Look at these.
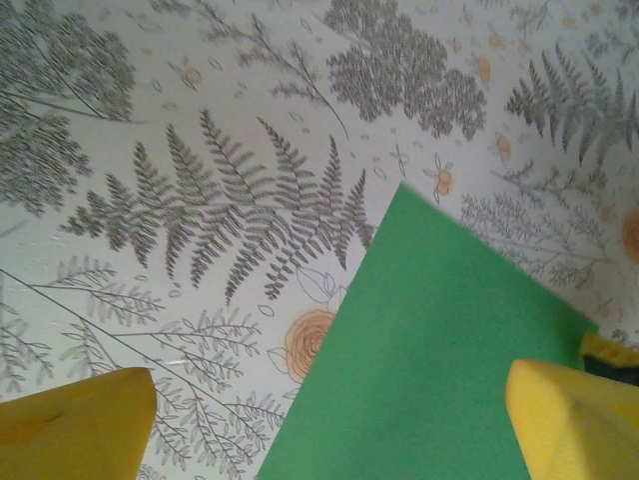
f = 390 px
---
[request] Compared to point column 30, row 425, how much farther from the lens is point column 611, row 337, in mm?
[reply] 222 mm
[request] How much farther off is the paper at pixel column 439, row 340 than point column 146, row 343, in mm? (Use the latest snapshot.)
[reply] 57 mm
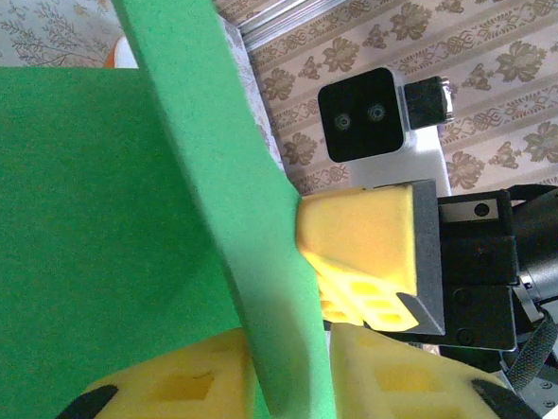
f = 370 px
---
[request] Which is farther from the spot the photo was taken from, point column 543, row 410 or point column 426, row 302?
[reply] point column 543, row 410
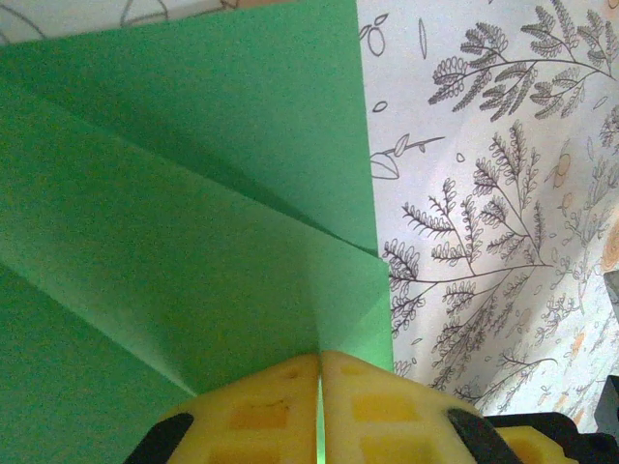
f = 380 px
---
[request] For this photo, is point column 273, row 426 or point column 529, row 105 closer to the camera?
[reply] point column 273, row 426
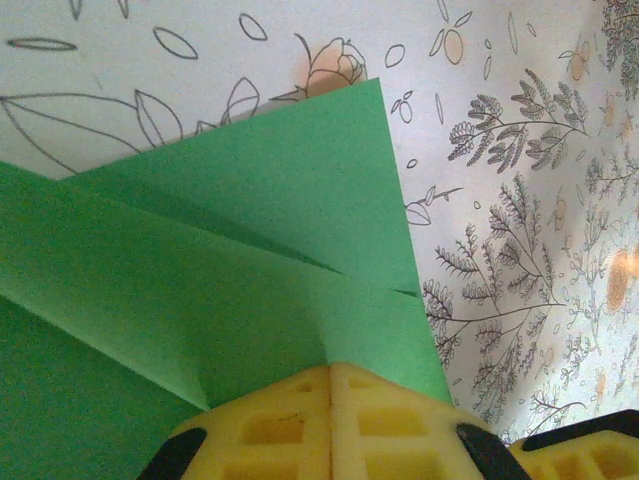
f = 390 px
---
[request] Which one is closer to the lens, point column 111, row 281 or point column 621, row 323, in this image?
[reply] point column 111, row 281
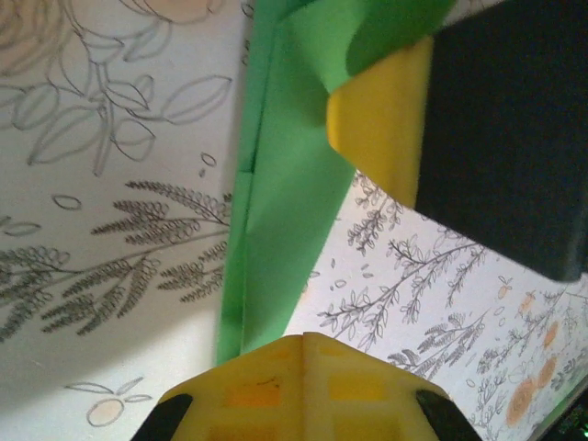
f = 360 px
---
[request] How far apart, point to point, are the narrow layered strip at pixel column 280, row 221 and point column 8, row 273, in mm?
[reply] 69 mm
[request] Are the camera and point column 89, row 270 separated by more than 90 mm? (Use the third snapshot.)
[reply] no
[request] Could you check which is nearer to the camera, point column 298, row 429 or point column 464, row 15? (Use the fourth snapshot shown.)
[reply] point column 298, row 429
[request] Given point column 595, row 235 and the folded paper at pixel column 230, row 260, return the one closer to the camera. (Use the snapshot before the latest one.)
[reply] the folded paper at pixel column 230, row 260
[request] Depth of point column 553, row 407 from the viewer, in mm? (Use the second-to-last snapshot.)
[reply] 195 mm
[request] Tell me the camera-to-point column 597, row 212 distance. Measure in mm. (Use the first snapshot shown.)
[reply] 305 mm
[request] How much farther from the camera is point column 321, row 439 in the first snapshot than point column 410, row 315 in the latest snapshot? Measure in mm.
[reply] 42 mm
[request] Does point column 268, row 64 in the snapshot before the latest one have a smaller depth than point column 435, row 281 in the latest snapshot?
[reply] yes
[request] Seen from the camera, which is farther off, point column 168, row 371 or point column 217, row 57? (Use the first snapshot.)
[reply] point column 217, row 57
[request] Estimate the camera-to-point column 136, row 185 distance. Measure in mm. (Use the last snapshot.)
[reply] 88 mm
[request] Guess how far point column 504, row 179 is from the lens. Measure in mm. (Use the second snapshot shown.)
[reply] 604 mm
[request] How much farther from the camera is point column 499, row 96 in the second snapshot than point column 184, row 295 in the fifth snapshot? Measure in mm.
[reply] 496 mm
